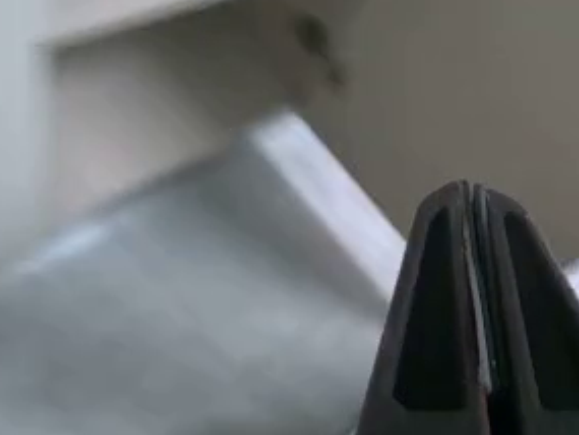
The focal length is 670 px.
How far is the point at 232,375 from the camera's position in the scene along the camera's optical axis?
2.810 ft

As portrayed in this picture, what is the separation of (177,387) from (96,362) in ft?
0.311

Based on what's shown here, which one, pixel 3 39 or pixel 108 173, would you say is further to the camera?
pixel 108 173

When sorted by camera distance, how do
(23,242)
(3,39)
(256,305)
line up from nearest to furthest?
(3,39), (23,242), (256,305)

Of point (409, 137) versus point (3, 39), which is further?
point (409, 137)

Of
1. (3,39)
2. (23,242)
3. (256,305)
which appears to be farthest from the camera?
(256,305)

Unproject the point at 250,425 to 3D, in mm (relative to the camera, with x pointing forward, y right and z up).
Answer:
(836, -45, -257)

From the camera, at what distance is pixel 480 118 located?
0.724 m

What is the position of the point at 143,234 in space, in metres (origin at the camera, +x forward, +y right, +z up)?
(0.899, -0.180, -0.023)

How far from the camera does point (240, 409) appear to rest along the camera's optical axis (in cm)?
84.0

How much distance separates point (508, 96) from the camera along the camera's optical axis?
68.5 centimetres

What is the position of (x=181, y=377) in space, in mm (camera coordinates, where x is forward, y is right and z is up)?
(835, -125, -193)

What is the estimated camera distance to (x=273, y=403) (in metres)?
0.857

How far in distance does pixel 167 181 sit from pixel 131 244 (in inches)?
4.20

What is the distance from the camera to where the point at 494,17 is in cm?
64.6

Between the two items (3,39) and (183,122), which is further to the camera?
(183,122)

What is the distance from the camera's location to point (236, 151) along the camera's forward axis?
39.48 inches

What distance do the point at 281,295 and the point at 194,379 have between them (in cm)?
16.4

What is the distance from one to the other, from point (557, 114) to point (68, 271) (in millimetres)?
592

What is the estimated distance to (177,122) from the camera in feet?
2.830

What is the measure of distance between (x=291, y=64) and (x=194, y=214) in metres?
0.239

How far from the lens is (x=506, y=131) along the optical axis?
2.334ft

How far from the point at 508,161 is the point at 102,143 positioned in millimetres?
463
